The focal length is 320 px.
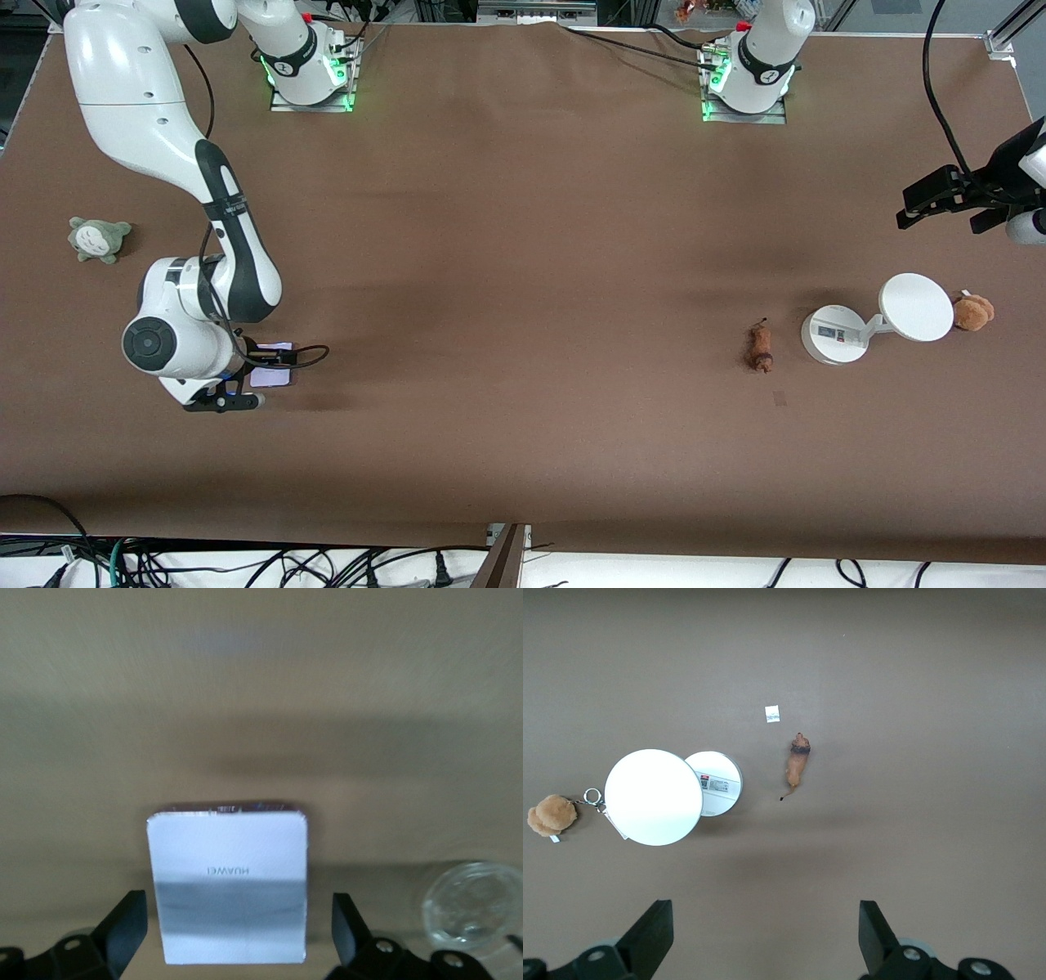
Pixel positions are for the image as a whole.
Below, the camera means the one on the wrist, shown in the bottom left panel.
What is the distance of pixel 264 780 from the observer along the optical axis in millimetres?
155

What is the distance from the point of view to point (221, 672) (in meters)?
0.14

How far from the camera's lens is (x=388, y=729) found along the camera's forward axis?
0.15 metres

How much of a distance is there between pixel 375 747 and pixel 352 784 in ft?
0.07

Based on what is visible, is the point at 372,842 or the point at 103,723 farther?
the point at 372,842

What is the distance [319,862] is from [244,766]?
0.07m

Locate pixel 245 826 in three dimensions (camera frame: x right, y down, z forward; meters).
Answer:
(-0.008, 0.019, 0.144)

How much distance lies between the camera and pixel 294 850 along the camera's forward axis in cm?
14.8

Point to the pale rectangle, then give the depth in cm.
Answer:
[228,886], 15.0 cm

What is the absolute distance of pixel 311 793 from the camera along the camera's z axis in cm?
15.8

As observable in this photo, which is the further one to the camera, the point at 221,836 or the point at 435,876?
the point at 435,876

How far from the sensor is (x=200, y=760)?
0.15m

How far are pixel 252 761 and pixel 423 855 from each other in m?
0.11

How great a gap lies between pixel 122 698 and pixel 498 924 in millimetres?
237

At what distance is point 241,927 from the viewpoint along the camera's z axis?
156mm

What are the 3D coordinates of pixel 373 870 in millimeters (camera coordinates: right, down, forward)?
(60, 46, 171)

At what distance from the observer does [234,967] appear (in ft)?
0.60

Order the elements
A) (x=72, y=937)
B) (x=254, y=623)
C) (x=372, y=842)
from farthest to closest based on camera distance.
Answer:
1. (x=372, y=842)
2. (x=254, y=623)
3. (x=72, y=937)
